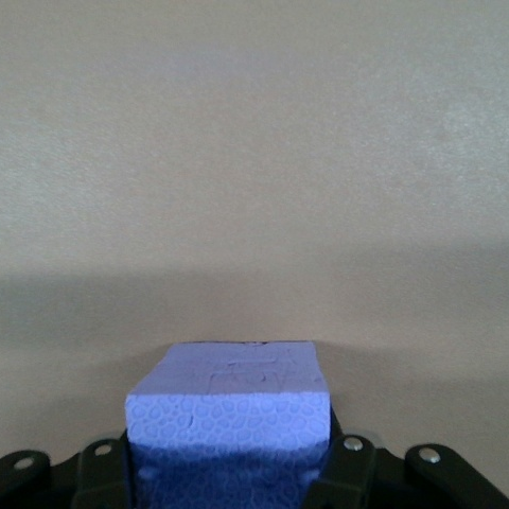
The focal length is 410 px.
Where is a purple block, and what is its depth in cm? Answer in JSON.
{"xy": [229, 418], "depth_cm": 11.6}
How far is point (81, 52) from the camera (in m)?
0.16
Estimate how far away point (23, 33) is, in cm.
16.2
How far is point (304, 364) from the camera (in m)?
0.14
